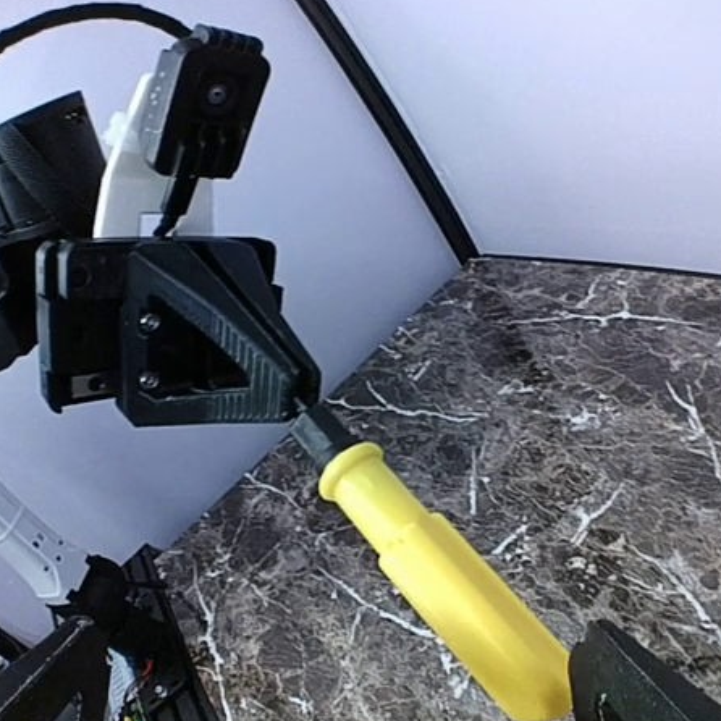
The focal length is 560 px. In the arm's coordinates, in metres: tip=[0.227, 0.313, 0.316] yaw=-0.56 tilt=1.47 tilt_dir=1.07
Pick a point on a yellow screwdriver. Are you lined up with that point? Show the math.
Yellow screwdriver: at (508, 650)
Where the gripper would land if lowered straight down: below the image
Offset right in the image ≈ 0.025 m
Offset up in the image ≈ 0.006 m
Image right, in the arm's axes = (cos(yaw), sin(yaw)) = (cos(-0.56), sin(-0.56)) = (0.847, -0.531)
Image up, in the arm's axes = (-sin(yaw), cos(yaw)) = (0.531, 0.847)
Move = offset right * image right + offset up * image up = 0.025 * (0.847, -0.531) + 0.006 * (0.531, 0.847) = (0.024, -0.008) m
New position = tip + move = (0.227, 0.313) + (0.024, -0.008) = (0.251, 0.305) m
Length of the move = sqrt(0.024^2 + (-0.008)^2) = 0.025 m
Lined up (within 0.02 m)? 0.025 >= 0.02, so no
